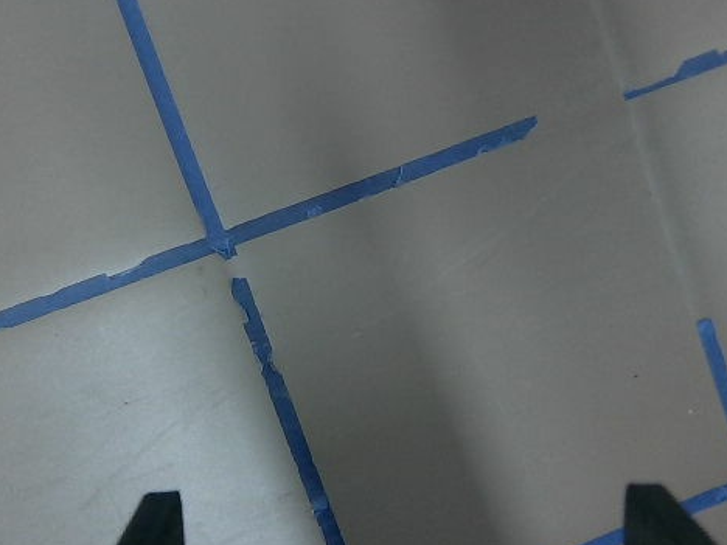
Q: Tell me the distance from the viewpoint to the spot at [460, 149]. Use cm.
A: 39.6 cm
Q: Depth reading at the spot at [473, 24] in cm?
A: 39.0 cm
Q: How far does the spot at [42, 315] sit from the spot at [460, 149] in cm?
A: 24.3 cm
Q: Please report the distance between the lens and the spot at [513, 97]. Use cm.
A: 39.6 cm
Q: Find the depth of the spot at [502, 433]. Use cm.
A: 41.4 cm
Q: Is the gap between the camera and the spot at [497, 229] smaller than 20 cm?
A: No
